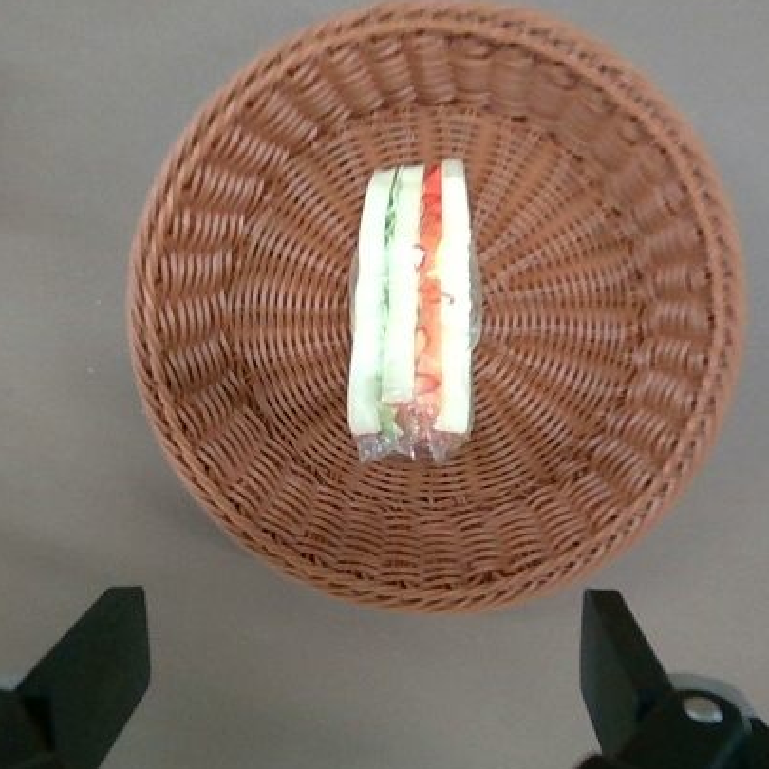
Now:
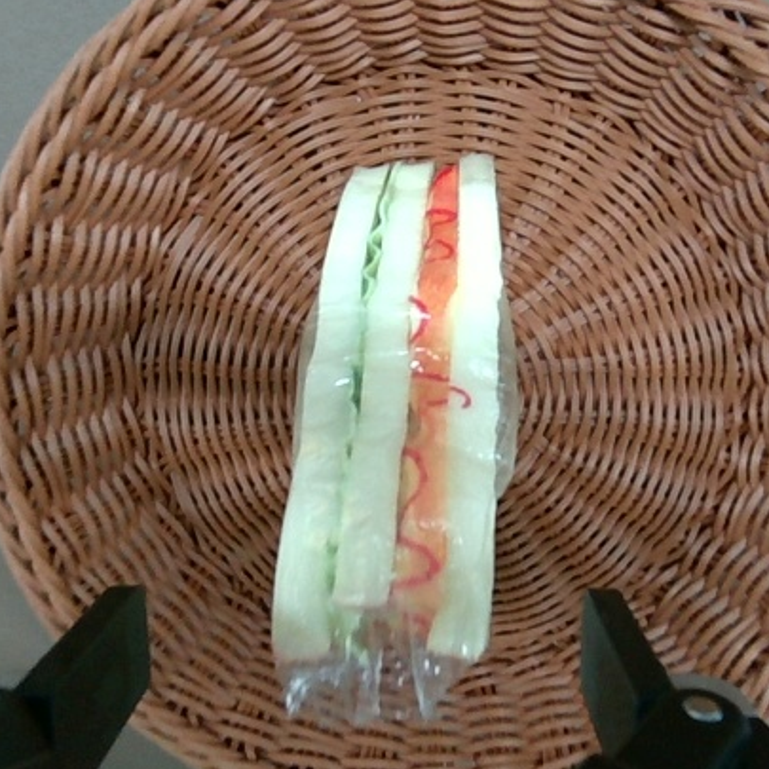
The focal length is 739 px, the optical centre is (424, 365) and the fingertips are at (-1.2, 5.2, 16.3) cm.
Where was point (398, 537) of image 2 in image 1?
[416, 372]
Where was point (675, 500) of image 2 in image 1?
[596, 387]
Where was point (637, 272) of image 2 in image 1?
[560, 232]
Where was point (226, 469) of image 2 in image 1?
[292, 379]
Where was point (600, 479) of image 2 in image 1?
[545, 373]
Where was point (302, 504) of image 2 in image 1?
[361, 356]
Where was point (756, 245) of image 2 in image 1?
[636, 211]
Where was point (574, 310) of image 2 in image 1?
[520, 258]
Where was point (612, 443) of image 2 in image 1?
[551, 347]
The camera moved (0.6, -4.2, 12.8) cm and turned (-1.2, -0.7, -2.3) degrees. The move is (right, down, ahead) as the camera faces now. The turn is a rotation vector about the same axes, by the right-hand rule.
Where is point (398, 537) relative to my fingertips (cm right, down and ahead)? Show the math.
Match in image 1: (416, 372)
Lens distortion: small
Without the rotation = (416, 372) rotated by (1.2, 0.7, 2.3) degrees = (425, 356)
Parallax in y = 356 − 537 = -181 px
Pixels from centre = 356 − 365 = -9 px
Depth = (focal length × move down − pixels from centre × move ahead) / parallax = (739 × (-4.2) − (-9) × 12.8) / (-181) = (-3103.8 − (-115.2)) / (-181) = -2988.6 / (-181) = 16.5 cm
Right of the camera = (x − centre x) × depth / focal length = (398 − 424) × 16.5 / 739 = -0.6 cm
Down from the camera = (y − centre y) × depth / focal length = (537 − 365) × 16.5 / 739 = 3.8 cm
From the fingertips = (right, down, depth) − fingertips = (-0.6, 3.8, 16.5) − (-1.2, 5.2, 16.3) = (0.6, -1.4, 0.2) cm
If I closed now, would that point be between the fingertips? maybe
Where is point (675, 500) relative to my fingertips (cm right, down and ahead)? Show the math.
Match in image 1: (596, 387)
Lens distortion: small
Without the rotation = (596, 387) rotated by (1.2, 0.7, 2.3) degrees = (605, 379)
Parallax in y = 379 − 500 = -121 px
Pixels from centre = 379 − 365 = 14 px
Depth = (focal length × move down − pixels from centre × move ahead) / parallax = (739 × (-4.2) − 14 × 12.8) / (-121) = (-3103.8 − 179.2) / (-121) = -3283 / (-121) = 27.1 cm
Right of the camera = (x − centre x) × depth / focal length = (675 − 424) × 27.1 / 739 = 9.2 cm
Down from the camera = (y − centre y) × depth / focal length = (500 − 365) × 27.1 / 739 = 5.0 cm
From the fingertips = (right, down, depth) − fingertips = (9.2, 5.0, 27.1) − (-1.2, 5.2, 16.3) = (10.4, -0.2, 10.8) cm
If I closed now, would that point be between the fingertips? no
